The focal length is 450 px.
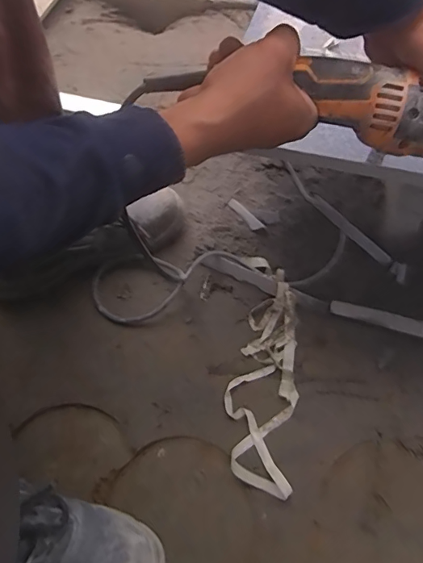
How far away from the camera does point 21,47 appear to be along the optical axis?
18.11 inches

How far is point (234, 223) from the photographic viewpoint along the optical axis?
69.6cm

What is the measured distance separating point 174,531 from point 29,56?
524mm

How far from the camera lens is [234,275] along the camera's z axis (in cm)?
64.4

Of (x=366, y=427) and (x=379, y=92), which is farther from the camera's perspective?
(x=366, y=427)

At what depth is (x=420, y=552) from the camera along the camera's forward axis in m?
0.471

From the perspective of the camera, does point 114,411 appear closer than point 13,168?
No

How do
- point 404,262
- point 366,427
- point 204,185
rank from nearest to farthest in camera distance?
point 366,427
point 404,262
point 204,185

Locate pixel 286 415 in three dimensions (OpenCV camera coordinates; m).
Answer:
(0.090, 0.162, 0.544)

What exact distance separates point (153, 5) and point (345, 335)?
883mm

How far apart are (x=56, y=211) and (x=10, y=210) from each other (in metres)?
0.027

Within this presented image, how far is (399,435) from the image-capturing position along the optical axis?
1.736 feet

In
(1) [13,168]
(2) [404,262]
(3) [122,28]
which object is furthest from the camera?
(3) [122,28]

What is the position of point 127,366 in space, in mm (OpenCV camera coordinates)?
(-108, 109, 576)

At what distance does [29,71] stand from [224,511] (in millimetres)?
516

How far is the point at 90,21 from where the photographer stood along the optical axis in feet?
3.337

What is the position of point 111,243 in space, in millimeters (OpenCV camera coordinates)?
(-137, -53, 619)

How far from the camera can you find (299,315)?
0.613 meters

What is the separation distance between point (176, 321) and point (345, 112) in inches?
13.67

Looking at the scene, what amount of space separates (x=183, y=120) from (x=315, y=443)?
0.399 meters

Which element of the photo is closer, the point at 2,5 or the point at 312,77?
the point at 312,77

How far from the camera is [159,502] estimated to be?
50.2cm

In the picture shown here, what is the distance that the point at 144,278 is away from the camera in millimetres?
645
